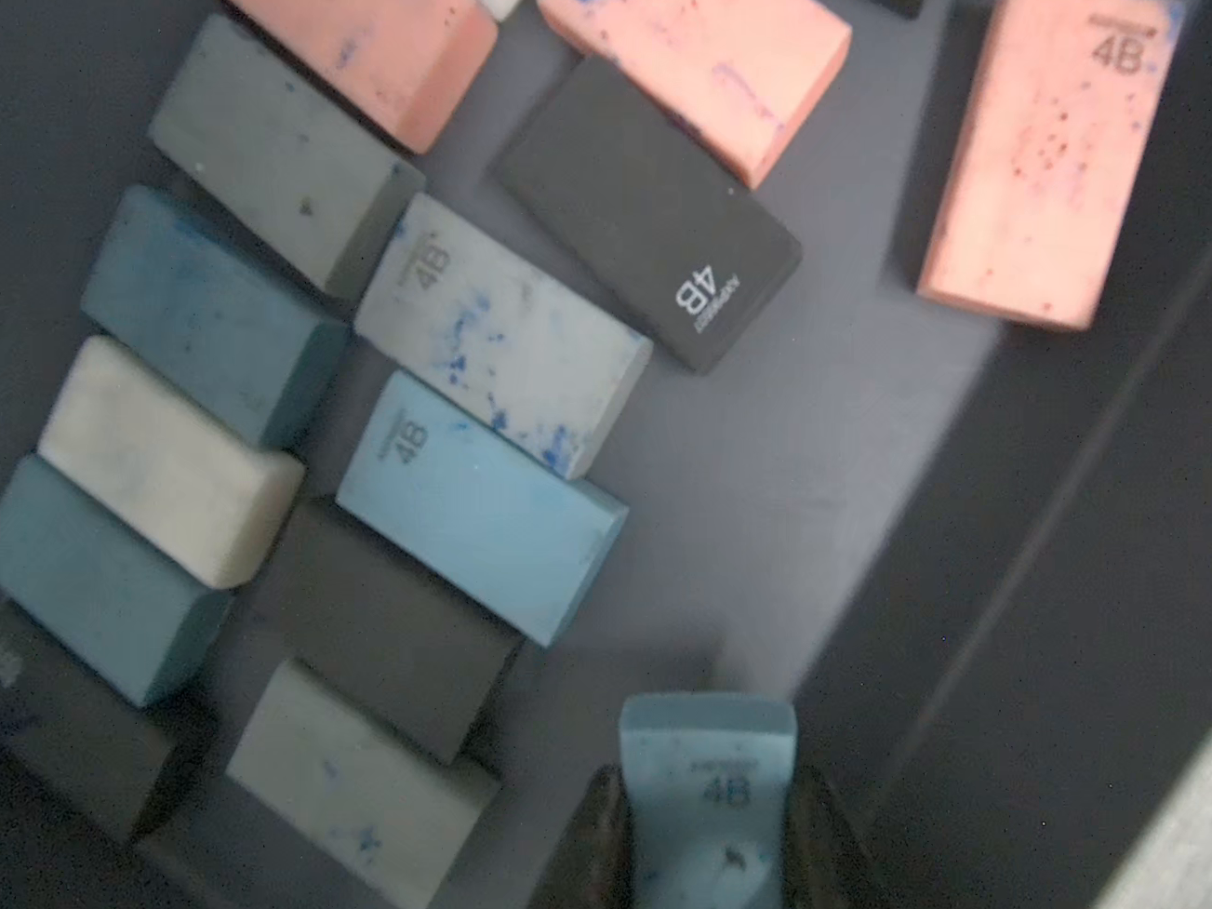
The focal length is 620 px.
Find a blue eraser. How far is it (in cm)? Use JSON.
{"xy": [698, 883], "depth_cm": 8.5}
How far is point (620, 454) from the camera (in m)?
0.112
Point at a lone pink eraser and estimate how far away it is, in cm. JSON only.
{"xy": [1036, 150], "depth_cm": 9.3}
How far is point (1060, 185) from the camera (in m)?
0.093
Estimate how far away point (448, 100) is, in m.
0.106
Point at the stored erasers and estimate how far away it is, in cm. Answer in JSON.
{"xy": [407, 323], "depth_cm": 10.3}
